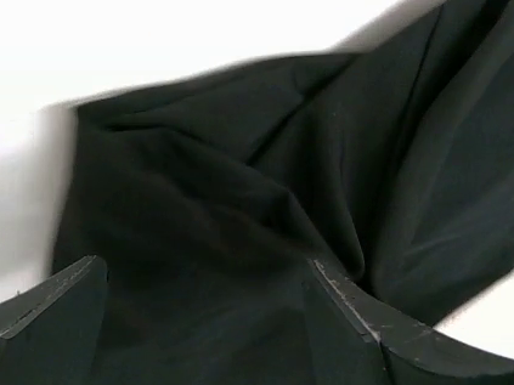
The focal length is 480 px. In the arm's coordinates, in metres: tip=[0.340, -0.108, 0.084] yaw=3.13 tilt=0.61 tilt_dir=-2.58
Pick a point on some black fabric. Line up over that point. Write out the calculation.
Black fabric: at (396, 162)
Going straight down, the gripper lands at: (128, 183)
Offset right in the image ≈ 0.145 m
Offset up in the image ≈ -0.019 m (measured in the arm's xy plane; from this camera angle, the point appears above the landing spot)
Image right, in the arm's axes = (cos(yaw), sin(yaw)) = (cos(3.13), sin(3.13)) = (-1.000, 0.012)
Image up, in the arm's axes = (-sin(yaw), cos(yaw)) = (-0.012, -1.000)
Move = offset right × image right + offset up × image up = 0.145 × (-1.000, 0.012) + (-0.019) × (-0.012, -1.000) = (-0.145, 0.021) m
New position = tip + move = (0.340, -0.108) + (-0.145, 0.021) = (0.195, -0.087) m
Length of the move = √((-0.145)² + 0.021²) = 0.147 m
Lined up before the move (within 0.02 m)? 0.147 ≥ 0.02, so no
